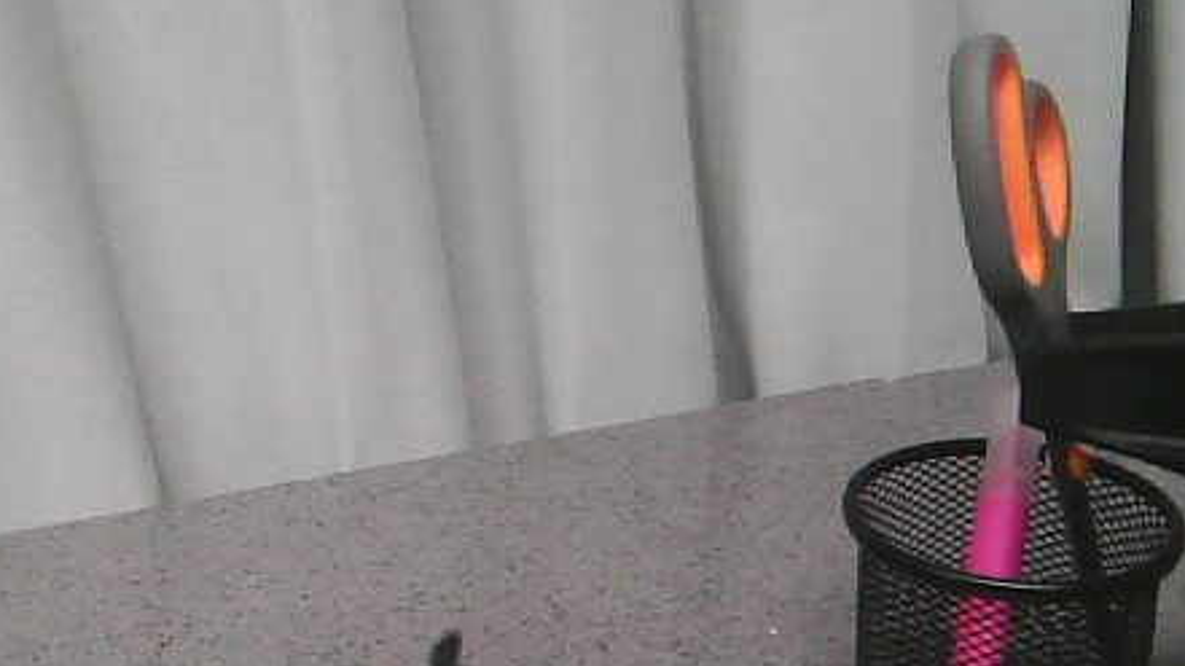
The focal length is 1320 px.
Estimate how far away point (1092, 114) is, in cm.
70.5
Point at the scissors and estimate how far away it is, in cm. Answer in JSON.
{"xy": [1008, 130], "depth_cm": 33.5}
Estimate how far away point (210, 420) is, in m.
0.67
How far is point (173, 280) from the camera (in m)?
0.64
